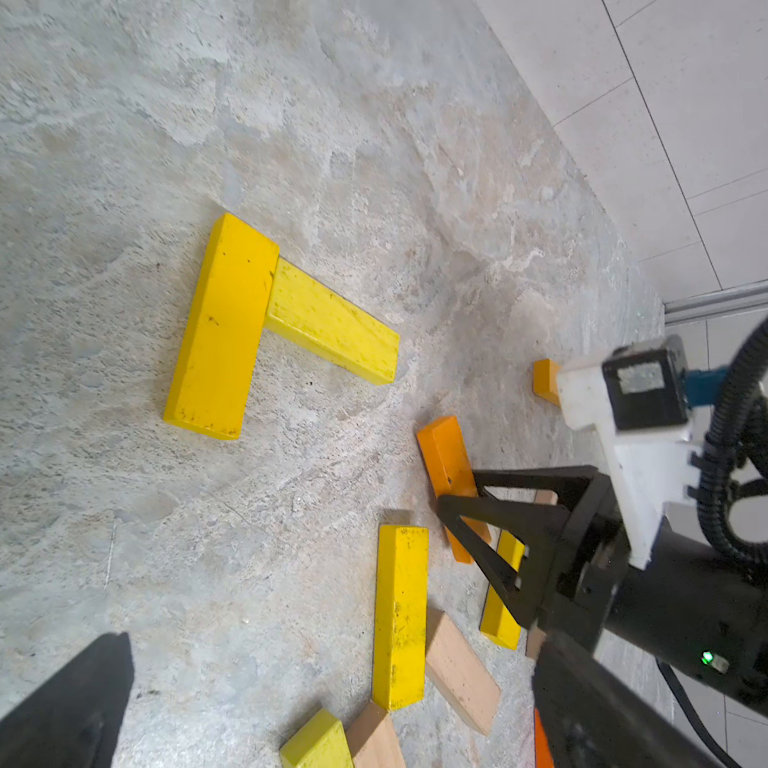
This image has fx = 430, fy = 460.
**Question:** distance gripper fingertips→the orange block near x=446, y=451?
**Answer:** 191 millimeters

